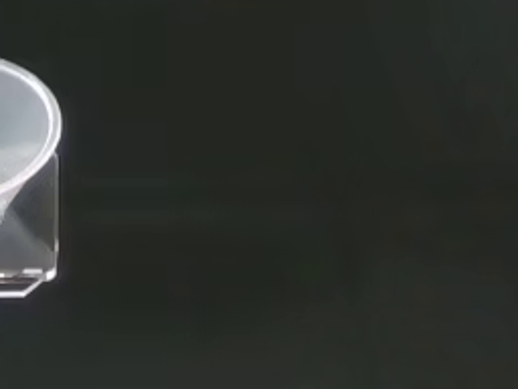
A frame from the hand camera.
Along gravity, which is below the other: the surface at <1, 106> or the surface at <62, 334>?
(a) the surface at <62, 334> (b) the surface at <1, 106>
a
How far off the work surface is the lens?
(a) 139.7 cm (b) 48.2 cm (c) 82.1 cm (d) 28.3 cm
b
